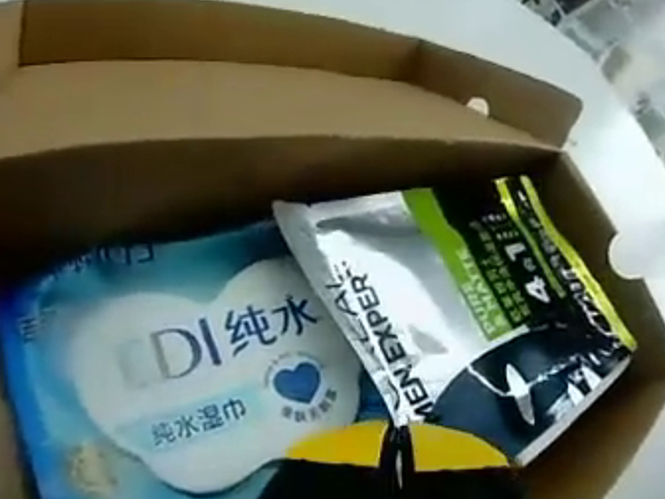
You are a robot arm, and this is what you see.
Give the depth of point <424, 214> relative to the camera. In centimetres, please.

16.8 centimetres

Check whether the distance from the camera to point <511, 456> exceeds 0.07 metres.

Yes

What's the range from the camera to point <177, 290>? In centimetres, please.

14.0 centimetres

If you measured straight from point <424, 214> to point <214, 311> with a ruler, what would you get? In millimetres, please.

91 millimetres

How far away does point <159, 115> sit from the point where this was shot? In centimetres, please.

12.2 centimetres

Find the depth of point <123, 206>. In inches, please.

4.9 inches

